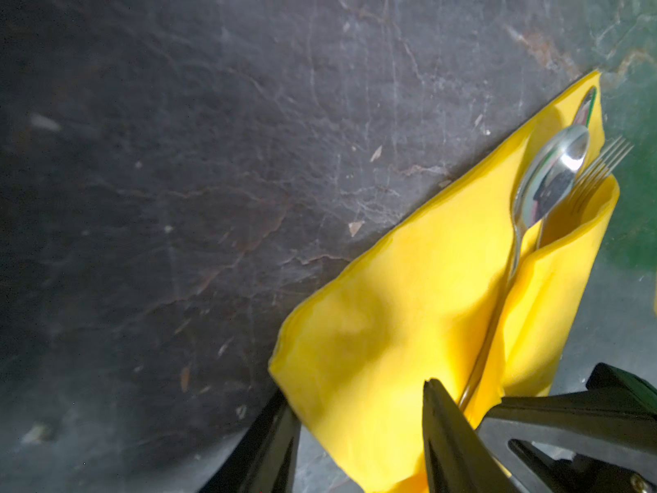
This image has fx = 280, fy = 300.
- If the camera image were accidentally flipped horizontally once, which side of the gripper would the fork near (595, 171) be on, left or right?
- left
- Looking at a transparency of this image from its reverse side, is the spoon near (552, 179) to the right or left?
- left
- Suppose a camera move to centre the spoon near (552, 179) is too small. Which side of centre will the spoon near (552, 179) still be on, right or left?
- right
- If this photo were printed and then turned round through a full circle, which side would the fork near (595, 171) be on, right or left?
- right
